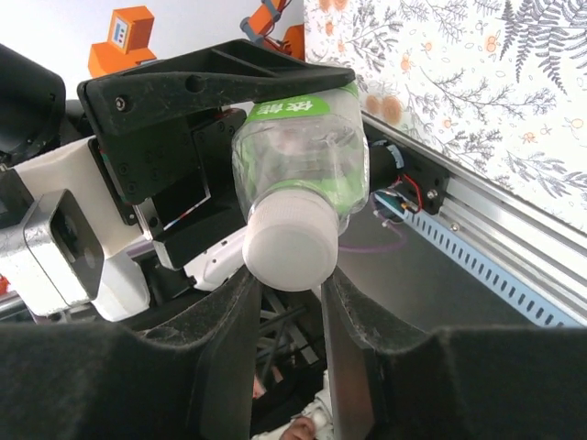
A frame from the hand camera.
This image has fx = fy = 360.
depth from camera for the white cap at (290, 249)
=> 4.6 inches
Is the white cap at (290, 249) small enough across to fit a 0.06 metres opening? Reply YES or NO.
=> YES
